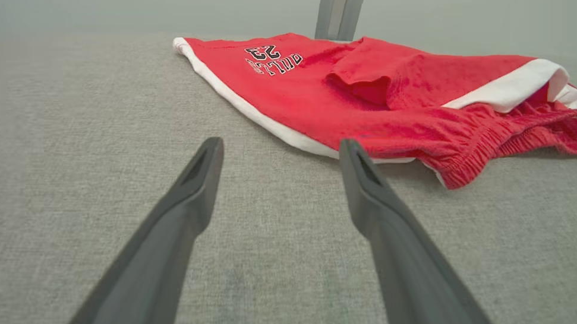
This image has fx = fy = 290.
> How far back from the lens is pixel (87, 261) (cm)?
I'd say 14.6 cm.
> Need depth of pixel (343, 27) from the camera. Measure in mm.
Looks like 671 mm.
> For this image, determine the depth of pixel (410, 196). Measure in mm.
Estimated at 197 mm.
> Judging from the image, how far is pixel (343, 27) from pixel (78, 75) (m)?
0.584 m or so.
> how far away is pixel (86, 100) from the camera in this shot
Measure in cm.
It's about 22.8 cm away.
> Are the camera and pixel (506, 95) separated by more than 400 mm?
No
